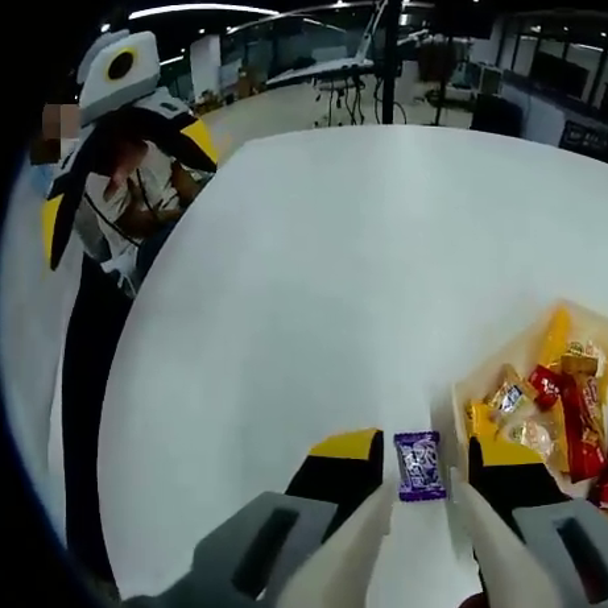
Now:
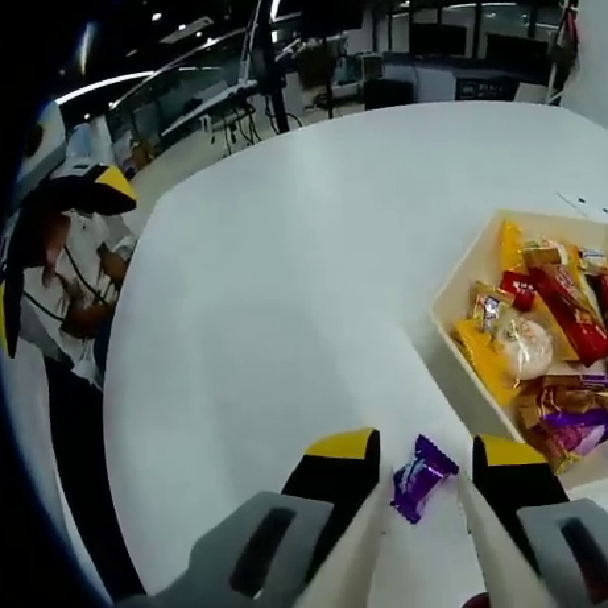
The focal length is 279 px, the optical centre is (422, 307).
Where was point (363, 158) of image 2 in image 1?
[451, 183]
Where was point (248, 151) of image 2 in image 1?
[346, 129]
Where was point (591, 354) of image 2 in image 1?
[581, 473]
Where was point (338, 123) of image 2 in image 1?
[440, 133]
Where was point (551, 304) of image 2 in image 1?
[568, 413]
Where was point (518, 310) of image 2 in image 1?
[537, 407]
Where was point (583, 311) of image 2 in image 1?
[592, 432]
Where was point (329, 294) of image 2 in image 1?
[370, 319]
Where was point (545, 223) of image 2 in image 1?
[598, 324]
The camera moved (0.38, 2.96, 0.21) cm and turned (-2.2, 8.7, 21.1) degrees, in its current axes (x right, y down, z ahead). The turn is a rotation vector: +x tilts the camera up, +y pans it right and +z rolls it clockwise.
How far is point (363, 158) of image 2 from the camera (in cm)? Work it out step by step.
In image 1: (451, 183)
Lens distortion: too large to triangulate
Estimated depth ≈ 33.0 cm
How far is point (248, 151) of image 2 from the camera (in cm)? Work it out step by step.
In image 1: (346, 129)
Lens distortion: too large to triangulate
Estimated depth ≈ 40.2 cm
